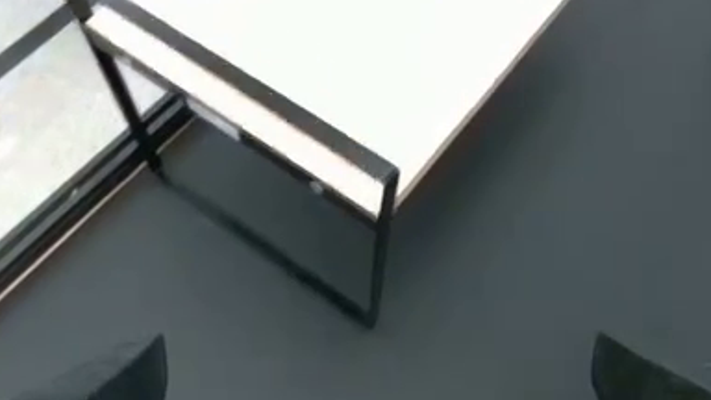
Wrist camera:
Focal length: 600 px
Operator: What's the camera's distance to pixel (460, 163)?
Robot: About 46 centimeters.
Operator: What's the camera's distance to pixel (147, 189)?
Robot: About 44 centimeters.
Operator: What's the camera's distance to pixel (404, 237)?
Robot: About 43 centimeters.
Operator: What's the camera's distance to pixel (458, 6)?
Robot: About 33 centimeters.
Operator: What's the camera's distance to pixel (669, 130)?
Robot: About 48 centimeters.
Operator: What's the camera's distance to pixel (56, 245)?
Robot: About 42 centimeters.
